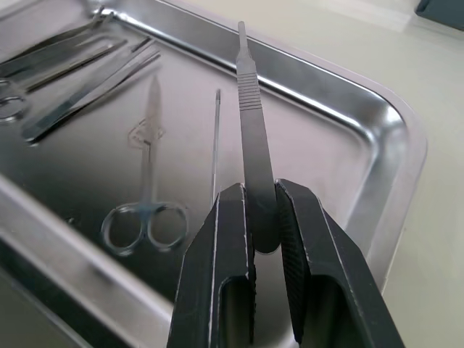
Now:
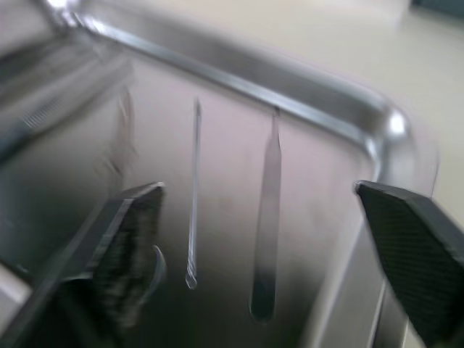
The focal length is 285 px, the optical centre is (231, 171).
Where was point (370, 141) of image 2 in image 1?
[368, 131]
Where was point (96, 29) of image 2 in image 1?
[128, 20]
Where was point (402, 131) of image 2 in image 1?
[396, 120]
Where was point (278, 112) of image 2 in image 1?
[289, 100]
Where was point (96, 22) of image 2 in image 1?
[129, 13]
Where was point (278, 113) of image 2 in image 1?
[289, 101]
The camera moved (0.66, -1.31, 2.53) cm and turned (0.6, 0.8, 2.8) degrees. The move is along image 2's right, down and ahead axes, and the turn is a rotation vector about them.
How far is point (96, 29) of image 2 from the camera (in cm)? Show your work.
Same point in image 1: (128, 20)
Lens distortion: small
Corrected for the turn = (128, 20) rotated by (-0.6, -0.8, -2.8) degrees = (117, 28)
Shift in x = 117 - 96 = 21 px
Pixels from centre = 117 - 231 = -114 px
Depth = (focal length * move right - pixels from centre * move ahead) / shift = (285 * 0.66 - (-114) * 2.53) / 21 = (188.1 - (-288.42)) / 21 = 476.52 / 21 = 22.7 cm
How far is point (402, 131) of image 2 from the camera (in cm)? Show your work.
Same point in image 1: (396, 120)
Lens distortion: small
Corrected for the turn = (396, 120) rotated by (-0.6, -0.8, -2.8) degrees = (388, 116)
Shift in y = 116 - 131 = -15 px
Pixels from centre = 116 - 171 = -55 px
Depth = (focal length * move down - pixels from centre * move ahead) / shift = (285 * (-1.31) - (-55) * 2.53) / (-15) = (-373.35 - (-139.15)) / (-15) = -234.2 / (-15) = 15.6 cm
